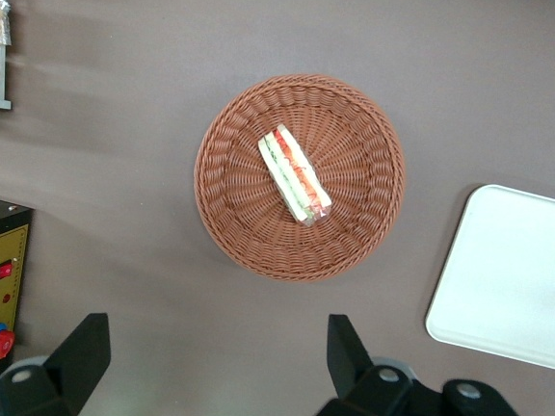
Any idea which is longer in real life, the pale triangular sandwich or the round reddish-brown wicker basket at x=228, y=196?
=> the round reddish-brown wicker basket
Express, in the camera's frame, the shift needed to bring the round reddish-brown wicker basket at x=228, y=196 to the location of the pale triangular sandwich at x=294, y=174: left/right, up/down, forward/back.
=> 8.9 centimeters to the right / 2.8 centimeters up / 8.9 centimeters back
